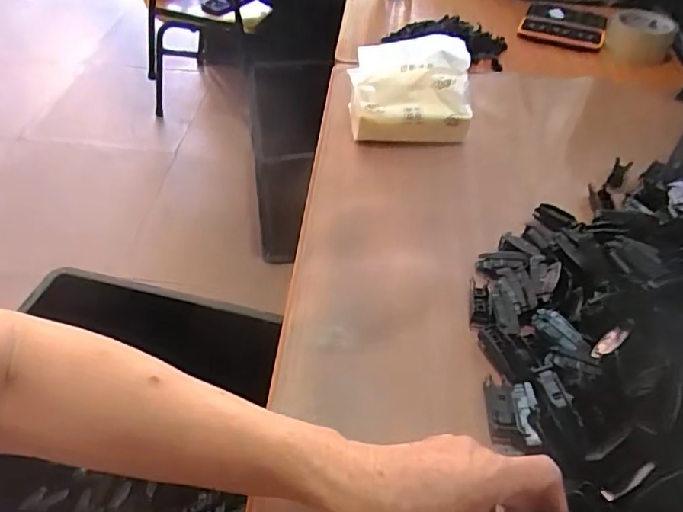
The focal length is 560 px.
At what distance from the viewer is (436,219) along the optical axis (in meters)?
0.57

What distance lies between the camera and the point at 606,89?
2.709 feet

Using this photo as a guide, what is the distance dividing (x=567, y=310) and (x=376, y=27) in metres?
0.78

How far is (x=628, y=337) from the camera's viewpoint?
44.0 cm

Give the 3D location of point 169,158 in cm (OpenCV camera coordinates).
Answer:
(-51.3, -29.0, 165.5)

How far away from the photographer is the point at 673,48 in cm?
90.1

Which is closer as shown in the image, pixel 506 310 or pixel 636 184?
pixel 506 310

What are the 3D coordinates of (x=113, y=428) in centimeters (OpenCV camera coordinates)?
(-12.9, 9.7, 31.2)

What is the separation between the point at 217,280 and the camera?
1.48 m

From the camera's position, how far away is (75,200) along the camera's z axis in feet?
5.48

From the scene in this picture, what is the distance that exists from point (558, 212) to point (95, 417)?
1.517 feet

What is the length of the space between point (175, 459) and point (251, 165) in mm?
1255

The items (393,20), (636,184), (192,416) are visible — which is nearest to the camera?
(192,416)

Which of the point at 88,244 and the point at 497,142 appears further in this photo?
the point at 88,244

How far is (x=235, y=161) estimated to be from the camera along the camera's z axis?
4.990ft

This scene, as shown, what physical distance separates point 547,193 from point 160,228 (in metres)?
1.24

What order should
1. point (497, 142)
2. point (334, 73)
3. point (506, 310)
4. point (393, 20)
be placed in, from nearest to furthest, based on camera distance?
point (506, 310) < point (497, 142) < point (334, 73) < point (393, 20)

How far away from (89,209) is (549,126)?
1379 mm

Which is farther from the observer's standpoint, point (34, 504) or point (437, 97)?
point (34, 504)

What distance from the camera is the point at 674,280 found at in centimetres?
47.0

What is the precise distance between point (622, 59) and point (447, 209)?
540 millimetres

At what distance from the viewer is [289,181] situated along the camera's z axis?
3.834 feet

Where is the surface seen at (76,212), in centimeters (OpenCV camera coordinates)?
(-80.3, -13.3, 167.1)
